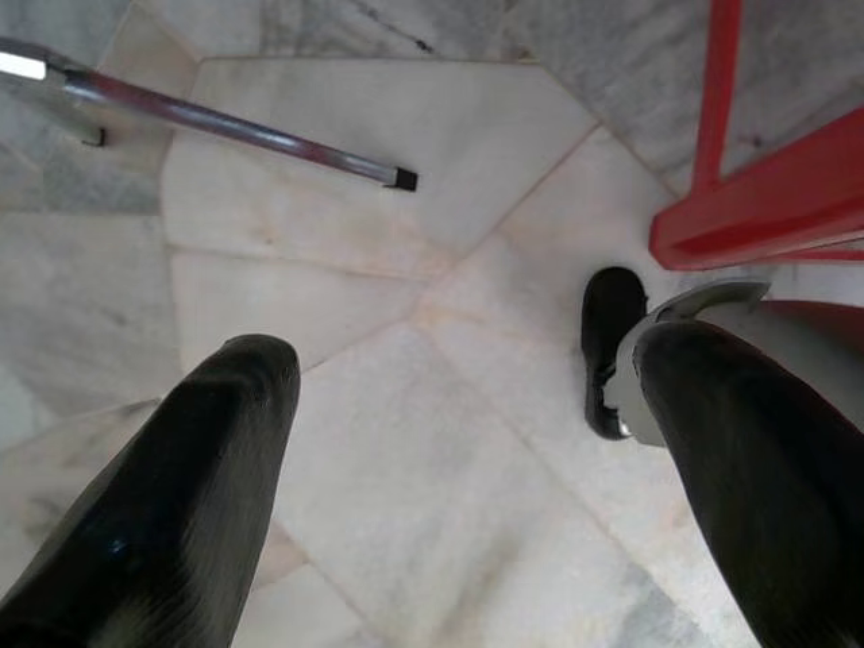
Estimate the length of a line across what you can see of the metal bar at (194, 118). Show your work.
Physical span ≈ 35.2 cm
Edge pixels: (64, 78), (414, 186)
Span in the image = √((414 − 64)² + (186 − 78)²) = 366 px
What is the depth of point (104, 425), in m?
0.73
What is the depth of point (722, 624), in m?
0.65
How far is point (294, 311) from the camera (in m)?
0.68
